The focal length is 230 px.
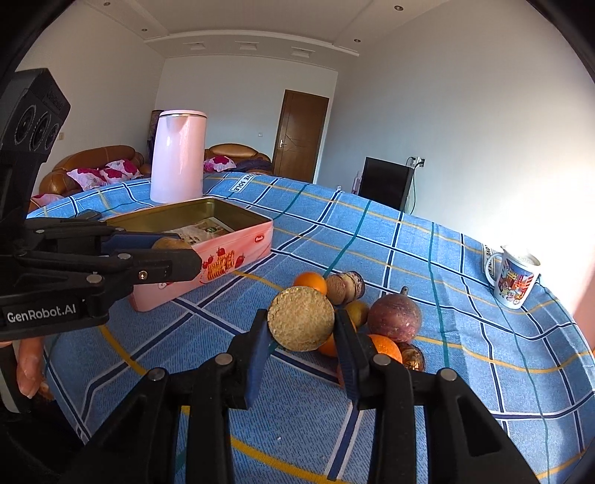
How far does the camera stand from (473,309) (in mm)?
261

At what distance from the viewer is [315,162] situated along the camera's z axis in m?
4.409

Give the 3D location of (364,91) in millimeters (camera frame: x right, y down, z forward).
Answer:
(885, -2292, 2472)

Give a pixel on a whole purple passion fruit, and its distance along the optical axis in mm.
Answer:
(395, 317), 172 mm

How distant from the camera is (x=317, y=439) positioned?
0.353 ft

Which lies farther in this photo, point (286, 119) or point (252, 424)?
point (286, 119)

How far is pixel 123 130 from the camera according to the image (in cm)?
243.4

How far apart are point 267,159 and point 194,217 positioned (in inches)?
146.84

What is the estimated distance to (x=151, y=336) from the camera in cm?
14.9

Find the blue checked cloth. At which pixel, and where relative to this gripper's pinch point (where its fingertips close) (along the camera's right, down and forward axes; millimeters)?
[409, 238], offset (222, -73, 300)

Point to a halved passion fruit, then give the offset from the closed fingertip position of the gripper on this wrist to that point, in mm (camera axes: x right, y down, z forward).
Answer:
(300, 318), offset (-1, -6, -21)

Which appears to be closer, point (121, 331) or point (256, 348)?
point (256, 348)

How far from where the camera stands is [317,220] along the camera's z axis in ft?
1.514

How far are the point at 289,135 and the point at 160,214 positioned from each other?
4422mm

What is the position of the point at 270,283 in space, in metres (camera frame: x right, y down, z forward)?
(-0.033, 0.030, 0.250)

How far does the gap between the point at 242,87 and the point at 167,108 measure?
152.1 centimetres

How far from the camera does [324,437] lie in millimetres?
109

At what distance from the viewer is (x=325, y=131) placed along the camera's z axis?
13.491ft

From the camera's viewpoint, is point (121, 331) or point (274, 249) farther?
point (274, 249)

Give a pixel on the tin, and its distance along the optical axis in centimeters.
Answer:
(238, 257), 26.1 centimeters

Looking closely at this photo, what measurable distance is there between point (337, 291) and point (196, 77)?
16.075ft
